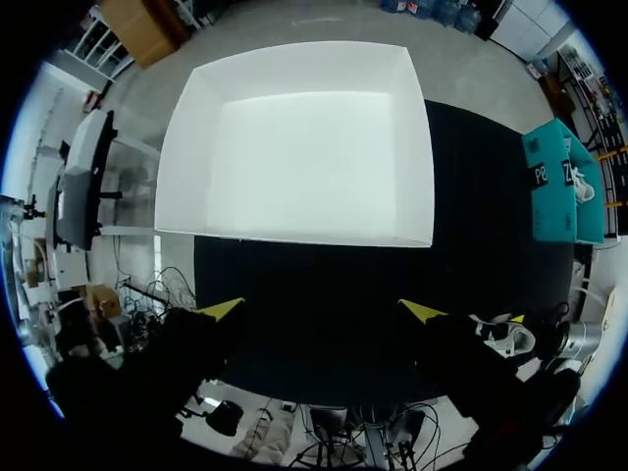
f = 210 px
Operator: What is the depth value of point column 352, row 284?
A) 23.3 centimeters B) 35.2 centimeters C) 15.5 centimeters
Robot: B
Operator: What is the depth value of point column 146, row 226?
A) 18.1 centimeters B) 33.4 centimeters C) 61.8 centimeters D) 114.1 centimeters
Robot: D
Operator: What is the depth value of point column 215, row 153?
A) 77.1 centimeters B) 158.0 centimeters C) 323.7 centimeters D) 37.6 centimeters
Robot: D
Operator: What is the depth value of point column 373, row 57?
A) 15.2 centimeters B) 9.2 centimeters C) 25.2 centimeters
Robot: C
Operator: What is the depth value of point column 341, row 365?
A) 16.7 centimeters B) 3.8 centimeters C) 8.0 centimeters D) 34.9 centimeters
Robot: D
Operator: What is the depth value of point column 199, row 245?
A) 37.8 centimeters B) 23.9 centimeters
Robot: A
